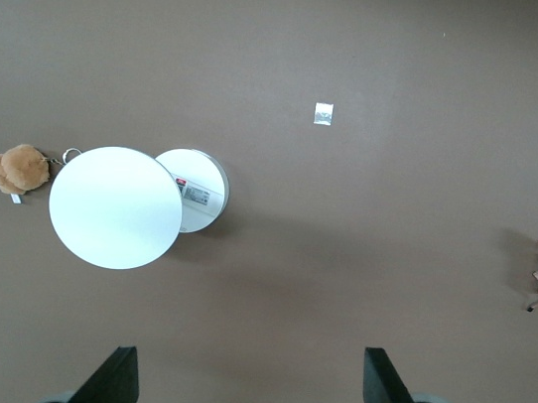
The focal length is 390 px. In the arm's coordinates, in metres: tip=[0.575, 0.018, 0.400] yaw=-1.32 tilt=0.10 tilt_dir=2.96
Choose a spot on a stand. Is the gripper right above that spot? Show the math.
Stand: at (118, 206)
Going straight down, the gripper lands at: (280, 204)
Error right in the image ≈ -0.141 m
Error up in the image ≈ 0.036 m
Image right, in the arm's axes = (cos(yaw), sin(yaw)) = (cos(-1.32), sin(-1.32)) = (0.248, -0.969)
Image up, in the arm's axes = (-sin(yaw), cos(yaw)) = (0.969, 0.248)
Move = error right × image right + error up × image up = -0.141 × (0.248, -0.969) + 0.036 × (0.969, 0.248) = (0.000, 0.146) m
New position = tip + move = (0.575, 0.018) + (0.000, 0.146) = (0.575, 0.164) m
Length of the move = √(0.000² + 0.146²) = 0.146 m
Lined up (within 0.02 m)? 0.146 ≥ 0.02, so no
